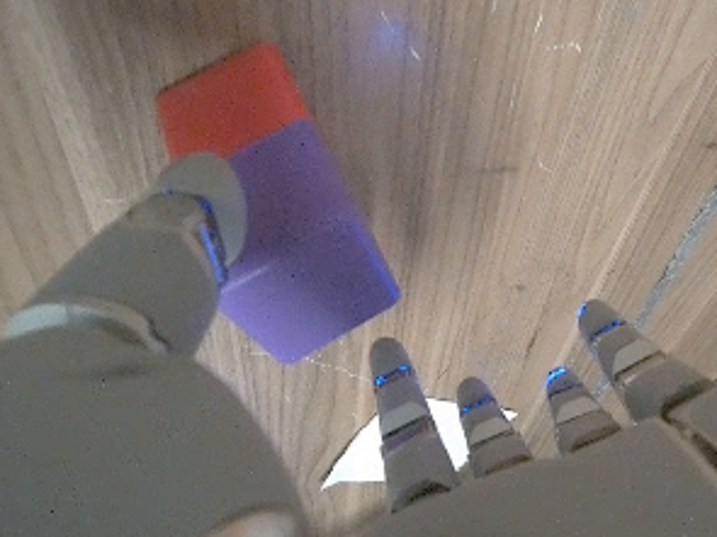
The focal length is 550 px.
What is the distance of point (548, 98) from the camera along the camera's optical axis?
0.243 metres

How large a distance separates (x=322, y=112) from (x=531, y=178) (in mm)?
114

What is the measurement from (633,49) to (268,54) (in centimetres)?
16.2

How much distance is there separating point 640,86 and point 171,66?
0.203m

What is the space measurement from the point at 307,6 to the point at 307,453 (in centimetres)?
27.1

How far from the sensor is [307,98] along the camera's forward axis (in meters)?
0.214

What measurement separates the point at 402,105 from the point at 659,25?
125 millimetres

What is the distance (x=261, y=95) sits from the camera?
177mm

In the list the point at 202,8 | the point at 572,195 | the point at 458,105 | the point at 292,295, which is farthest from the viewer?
the point at 572,195

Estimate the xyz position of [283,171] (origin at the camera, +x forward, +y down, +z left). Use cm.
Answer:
(15.7, -2.3, 1.8)

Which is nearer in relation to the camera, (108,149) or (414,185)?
(108,149)

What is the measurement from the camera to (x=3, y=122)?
196 mm

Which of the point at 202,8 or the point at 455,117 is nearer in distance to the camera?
the point at 202,8

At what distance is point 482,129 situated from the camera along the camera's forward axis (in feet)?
0.806

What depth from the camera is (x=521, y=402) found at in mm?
452

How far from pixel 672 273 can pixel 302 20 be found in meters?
0.337

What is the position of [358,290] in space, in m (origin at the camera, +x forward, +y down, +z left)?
(0.159, 0.006, -0.001)

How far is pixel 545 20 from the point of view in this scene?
0.218m

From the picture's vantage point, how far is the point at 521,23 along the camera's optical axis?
21.6cm

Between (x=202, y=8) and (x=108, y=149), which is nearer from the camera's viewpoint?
(x=202, y=8)

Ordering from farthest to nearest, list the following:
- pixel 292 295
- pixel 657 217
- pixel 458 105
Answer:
1. pixel 657 217
2. pixel 458 105
3. pixel 292 295

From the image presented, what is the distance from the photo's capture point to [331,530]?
19.19 inches

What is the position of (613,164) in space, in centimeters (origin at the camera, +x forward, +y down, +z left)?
(28.5, -5.4, -14.1)
